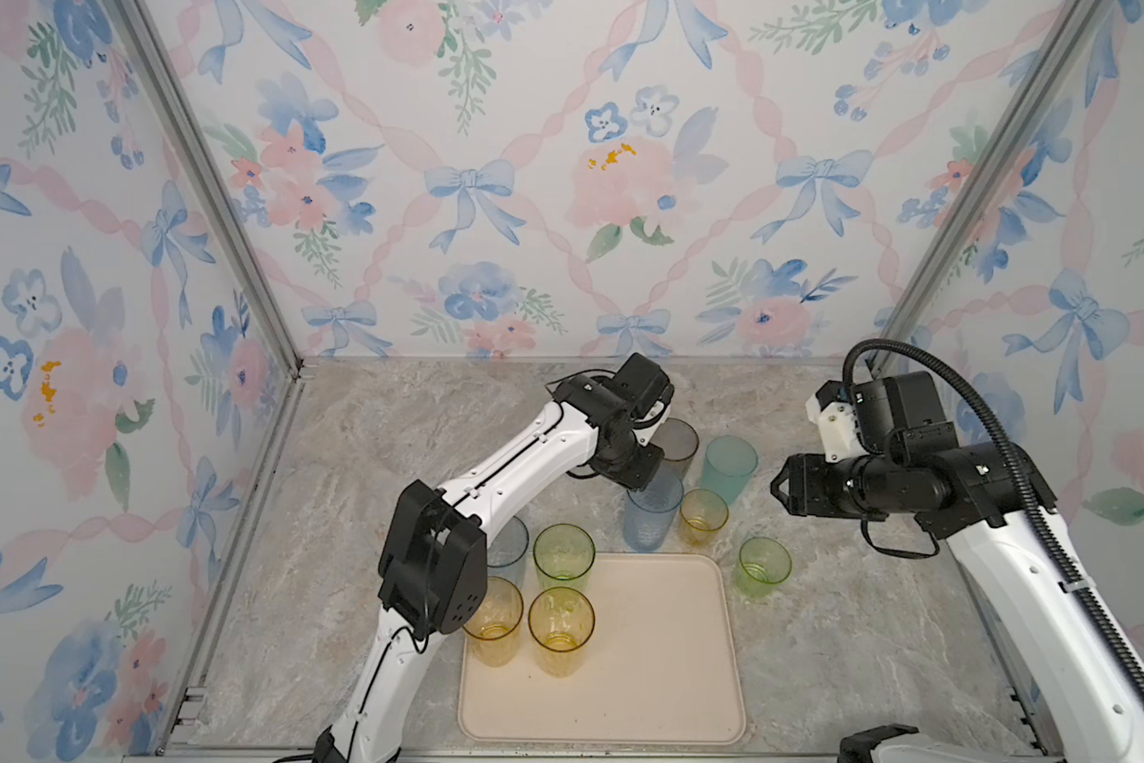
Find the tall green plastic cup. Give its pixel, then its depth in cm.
(569, 549), 80.8 cm
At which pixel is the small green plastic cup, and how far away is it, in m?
(763, 563), 0.951 m
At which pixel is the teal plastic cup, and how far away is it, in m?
(730, 460), 0.970 m
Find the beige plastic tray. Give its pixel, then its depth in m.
(663, 664), 0.868 m
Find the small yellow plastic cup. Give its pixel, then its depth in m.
(703, 512), 1.002 m
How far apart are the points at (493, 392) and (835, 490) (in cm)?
71.6
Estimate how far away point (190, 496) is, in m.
0.93
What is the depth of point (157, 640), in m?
0.85
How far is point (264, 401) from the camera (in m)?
1.19
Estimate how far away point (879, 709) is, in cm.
83.1
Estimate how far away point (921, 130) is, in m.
0.93
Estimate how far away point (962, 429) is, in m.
1.04
